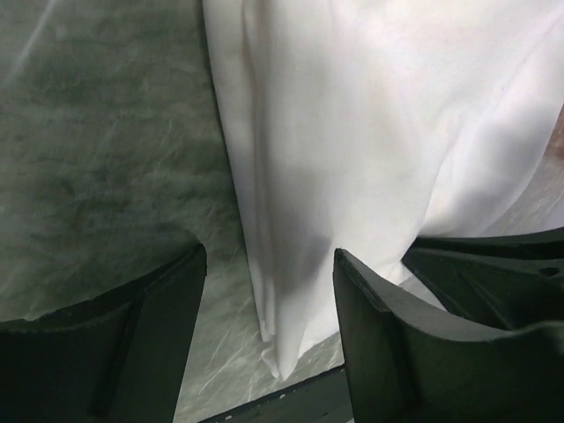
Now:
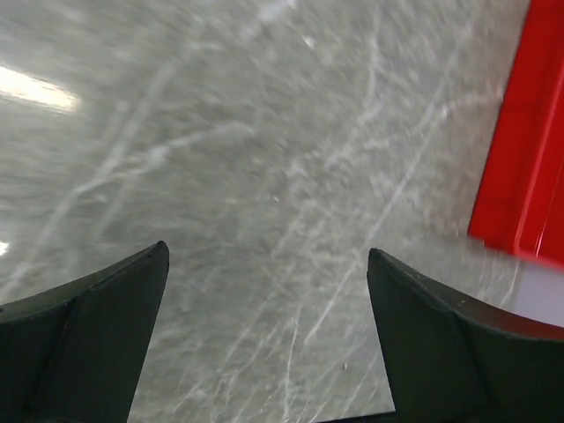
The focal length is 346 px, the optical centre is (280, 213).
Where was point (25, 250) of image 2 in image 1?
out of view
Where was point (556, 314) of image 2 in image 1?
out of view
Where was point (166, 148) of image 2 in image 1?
out of view
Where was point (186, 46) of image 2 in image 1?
out of view
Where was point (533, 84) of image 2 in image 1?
out of view
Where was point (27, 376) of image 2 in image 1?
on the gripper
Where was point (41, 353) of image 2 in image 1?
on the gripper
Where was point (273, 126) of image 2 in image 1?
out of view
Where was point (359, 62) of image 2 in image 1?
out of view
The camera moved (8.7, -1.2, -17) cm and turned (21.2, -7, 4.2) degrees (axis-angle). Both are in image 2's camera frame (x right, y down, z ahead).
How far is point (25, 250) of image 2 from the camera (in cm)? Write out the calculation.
Same point in image 1: out of view, so can't triangulate
Depth by eye ≈ 24.6 cm
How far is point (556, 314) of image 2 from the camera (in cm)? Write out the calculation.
Same point in image 1: out of view, so can't triangulate
Depth by eye ≈ 64.0 cm
